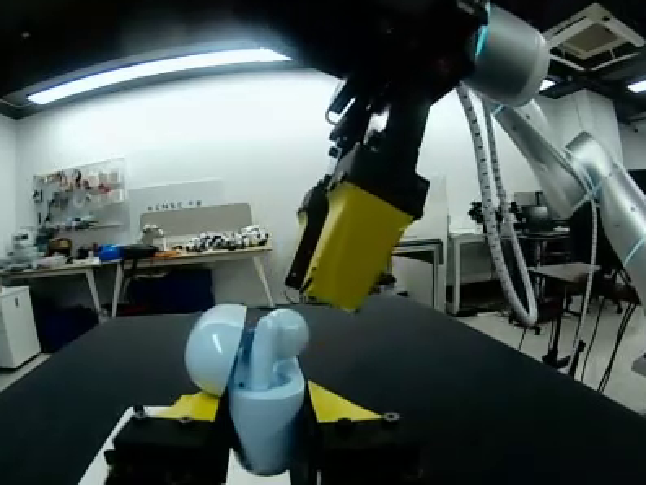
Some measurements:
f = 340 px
Input: From where the camera stands, is the surface at (446, 352) or the surface at (539, 272) closer?
Output: The surface at (446, 352).
Input: Which is closest to the camera between the surface at (534, 160) and the surface at (215, 147)?
Output: The surface at (534, 160).
Input: In the actual world, the surface at (109, 391) is how far from the surface at (534, 160)? Report lengths in mm.
Output: 806 mm.
